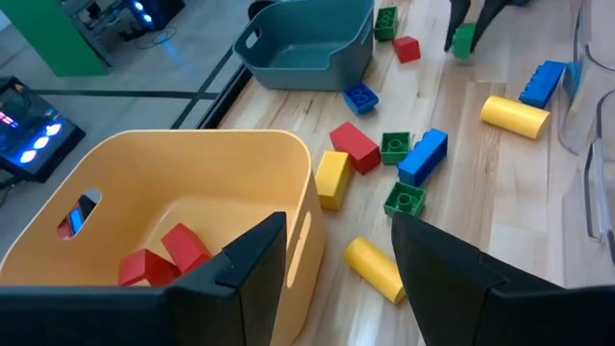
### Viewing this photo on a small screen that starts at the top and scrolls down, which of the yellow cylinder block at pixel [368, 260] or the blue brick at pixel [417, 166] comes into view last?
The yellow cylinder block.

### To find the blue brick at pixel [417, 166] in a copy of this photo flipped top-to-bottom, should you look on the right or left?
Right.

